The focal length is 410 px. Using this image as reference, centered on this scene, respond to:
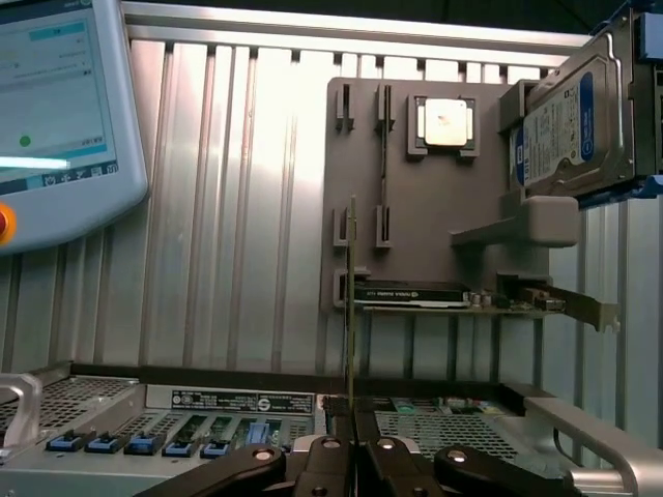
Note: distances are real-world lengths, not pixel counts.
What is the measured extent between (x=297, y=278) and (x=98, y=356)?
0.19 m

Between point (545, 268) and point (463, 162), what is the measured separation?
0.12 m

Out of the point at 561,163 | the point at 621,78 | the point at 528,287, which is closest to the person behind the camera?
the point at 621,78

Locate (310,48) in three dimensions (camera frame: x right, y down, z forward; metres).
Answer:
(-0.019, -0.194, 0.384)

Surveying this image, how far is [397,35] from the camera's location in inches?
15.30

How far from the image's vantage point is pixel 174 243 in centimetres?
36.9

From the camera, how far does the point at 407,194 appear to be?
368mm

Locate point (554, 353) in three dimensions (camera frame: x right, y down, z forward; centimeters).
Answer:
(20.9, 9.4, 37.8)

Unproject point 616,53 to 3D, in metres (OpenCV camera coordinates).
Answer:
(0.169, -0.118, 0.238)

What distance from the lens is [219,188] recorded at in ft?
1.23

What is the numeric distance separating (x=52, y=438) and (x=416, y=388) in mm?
265

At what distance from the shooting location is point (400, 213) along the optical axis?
1.202ft

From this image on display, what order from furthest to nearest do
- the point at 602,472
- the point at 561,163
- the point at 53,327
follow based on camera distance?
1. the point at 53,327
2. the point at 561,163
3. the point at 602,472

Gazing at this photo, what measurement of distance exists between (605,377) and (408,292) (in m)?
0.24

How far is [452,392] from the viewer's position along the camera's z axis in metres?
0.35

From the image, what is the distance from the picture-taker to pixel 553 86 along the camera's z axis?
11.83 inches

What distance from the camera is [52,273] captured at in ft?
1.19

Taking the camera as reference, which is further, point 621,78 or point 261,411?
point 261,411

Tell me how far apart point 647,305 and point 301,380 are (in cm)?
33.3

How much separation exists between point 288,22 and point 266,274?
24.0 cm

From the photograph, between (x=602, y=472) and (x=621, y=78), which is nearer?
(x=602, y=472)

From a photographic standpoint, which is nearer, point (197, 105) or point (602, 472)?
point (602, 472)

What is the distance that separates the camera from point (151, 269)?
36.6cm
